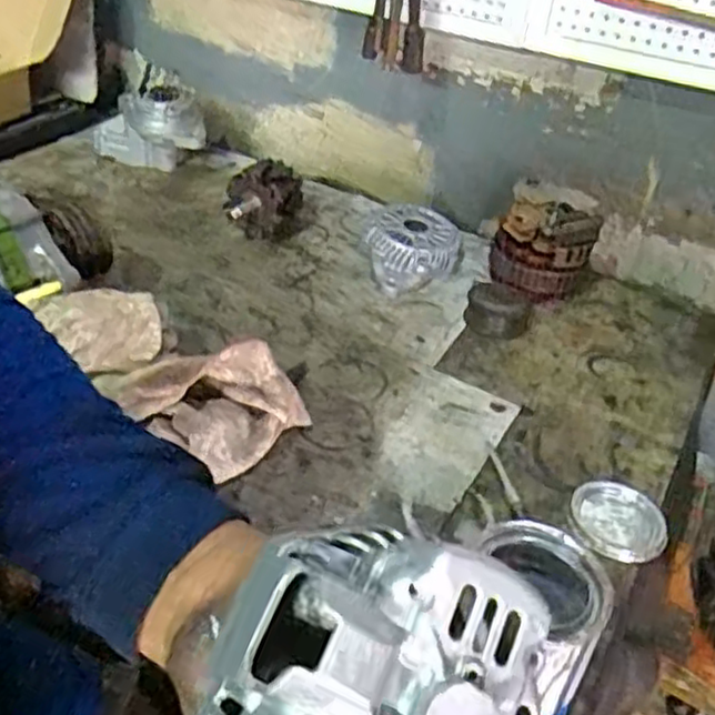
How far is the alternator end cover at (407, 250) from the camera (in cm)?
92.9
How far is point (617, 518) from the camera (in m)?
0.616
